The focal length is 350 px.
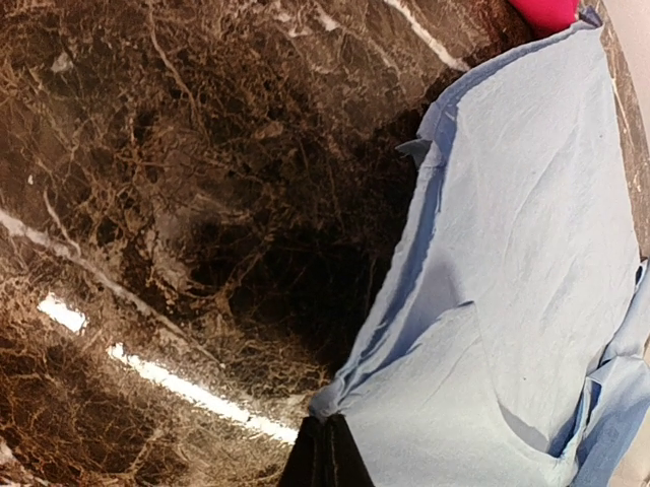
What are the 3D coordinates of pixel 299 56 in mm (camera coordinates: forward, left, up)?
(124, 7, 74)

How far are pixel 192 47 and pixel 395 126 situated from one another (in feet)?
0.300

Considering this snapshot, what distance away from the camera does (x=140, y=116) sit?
0.105 meters

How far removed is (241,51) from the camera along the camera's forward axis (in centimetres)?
11.5

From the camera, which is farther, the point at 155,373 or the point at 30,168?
the point at 155,373

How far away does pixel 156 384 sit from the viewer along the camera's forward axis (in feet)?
0.404

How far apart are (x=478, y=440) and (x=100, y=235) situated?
24.2 centimetres

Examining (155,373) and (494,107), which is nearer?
(155,373)

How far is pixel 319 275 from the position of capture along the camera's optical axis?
0.144 m

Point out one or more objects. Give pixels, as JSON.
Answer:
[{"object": "light-blue shirt", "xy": [508, 304]}]

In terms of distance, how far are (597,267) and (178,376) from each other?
1.180ft

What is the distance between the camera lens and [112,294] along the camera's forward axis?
11.1 cm

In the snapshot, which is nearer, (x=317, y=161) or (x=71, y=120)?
(x=71, y=120)

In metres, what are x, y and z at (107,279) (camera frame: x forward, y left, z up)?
(0.110, 0.075, -0.013)

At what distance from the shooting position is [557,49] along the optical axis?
163 millimetres

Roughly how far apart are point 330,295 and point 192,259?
6.0cm

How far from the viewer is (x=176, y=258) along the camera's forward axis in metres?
0.119

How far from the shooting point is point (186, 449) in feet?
0.436
